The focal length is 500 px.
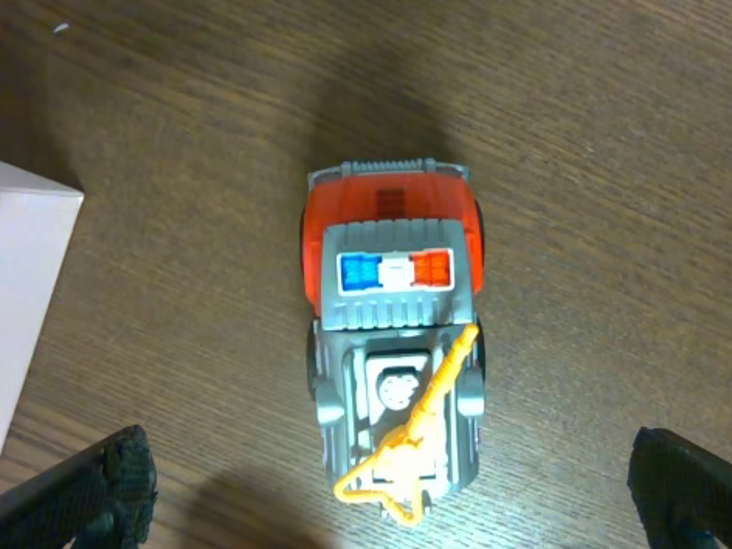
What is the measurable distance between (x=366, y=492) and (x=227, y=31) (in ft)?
0.564

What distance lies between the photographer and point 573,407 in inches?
8.19

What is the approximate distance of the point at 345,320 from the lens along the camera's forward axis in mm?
134

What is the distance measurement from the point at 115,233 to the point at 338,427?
12.6 centimetres

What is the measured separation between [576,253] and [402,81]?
0.098 meters

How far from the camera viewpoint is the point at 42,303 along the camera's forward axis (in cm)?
20.3

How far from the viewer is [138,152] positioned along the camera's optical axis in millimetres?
201

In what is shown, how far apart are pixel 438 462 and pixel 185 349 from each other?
120 mm

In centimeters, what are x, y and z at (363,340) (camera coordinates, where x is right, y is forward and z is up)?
(0.0, 13.5, -1.8)

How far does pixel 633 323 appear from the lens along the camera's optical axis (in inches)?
8.01

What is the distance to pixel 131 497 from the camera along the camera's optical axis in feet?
0.296

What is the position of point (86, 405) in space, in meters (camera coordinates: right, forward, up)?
(-0.115, 0.213, -0.054)

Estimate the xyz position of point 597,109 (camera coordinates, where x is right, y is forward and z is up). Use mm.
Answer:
(92, 194, 66)

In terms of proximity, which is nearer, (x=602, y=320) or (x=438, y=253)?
(x=438, y=253)

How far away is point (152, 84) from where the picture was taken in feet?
0.651

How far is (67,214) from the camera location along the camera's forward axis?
200mm

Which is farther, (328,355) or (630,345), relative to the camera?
(630,345)

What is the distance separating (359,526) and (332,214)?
0.464ft

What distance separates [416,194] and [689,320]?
0.137 meters

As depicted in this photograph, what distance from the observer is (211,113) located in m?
0.199

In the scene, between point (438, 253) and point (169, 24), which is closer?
point (438, 253)
